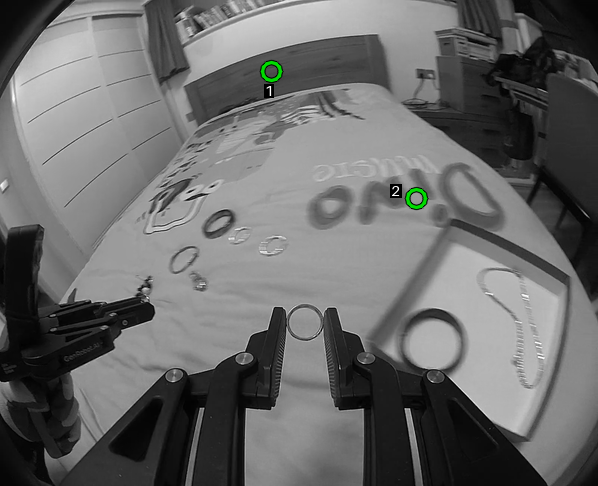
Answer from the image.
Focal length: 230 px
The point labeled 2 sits 13.7 inches from the camera.
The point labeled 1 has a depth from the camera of 50.7 inches.
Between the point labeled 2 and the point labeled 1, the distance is 64.2 inches.
